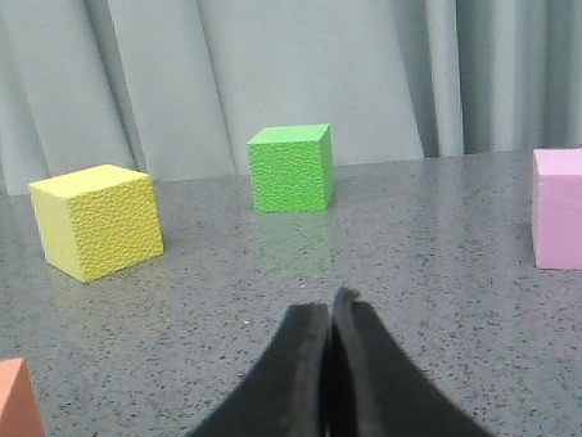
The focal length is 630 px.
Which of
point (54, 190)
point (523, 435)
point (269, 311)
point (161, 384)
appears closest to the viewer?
point (523, 435)

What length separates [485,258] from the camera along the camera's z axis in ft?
1.292

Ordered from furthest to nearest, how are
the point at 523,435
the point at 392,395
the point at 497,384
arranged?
the point at 497,384, the point at 523,435, the point at 392,395

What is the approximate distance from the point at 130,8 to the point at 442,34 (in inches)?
11.77

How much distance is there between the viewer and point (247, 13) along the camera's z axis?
0.614 metres

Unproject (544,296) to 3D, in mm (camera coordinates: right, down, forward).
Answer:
(139, 43, 341)

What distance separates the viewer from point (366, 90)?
62.5 cm

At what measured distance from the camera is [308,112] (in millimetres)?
637

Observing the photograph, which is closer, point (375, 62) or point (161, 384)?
point (161, 384)

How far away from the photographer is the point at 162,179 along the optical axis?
2.147 feet

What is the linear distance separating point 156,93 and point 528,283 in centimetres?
40.9

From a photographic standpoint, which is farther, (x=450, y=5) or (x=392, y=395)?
(x=450, y=5)

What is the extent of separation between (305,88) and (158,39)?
14.7 cm

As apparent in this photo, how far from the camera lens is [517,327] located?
31.5 cm

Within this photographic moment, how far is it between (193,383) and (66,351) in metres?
0.086

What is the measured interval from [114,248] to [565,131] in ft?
1.581

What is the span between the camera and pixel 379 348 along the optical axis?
98 mm

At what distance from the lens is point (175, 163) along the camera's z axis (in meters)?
0.649

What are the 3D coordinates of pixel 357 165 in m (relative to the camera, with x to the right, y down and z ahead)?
(0.069, -0.055, 0.644)

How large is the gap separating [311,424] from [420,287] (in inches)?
11.46

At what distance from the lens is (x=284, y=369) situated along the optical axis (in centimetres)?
9.2

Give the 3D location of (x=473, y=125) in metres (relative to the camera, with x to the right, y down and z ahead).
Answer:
(0.196, -0.100, 0.664)

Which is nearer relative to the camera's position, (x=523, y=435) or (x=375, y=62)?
(x=523, y=435)
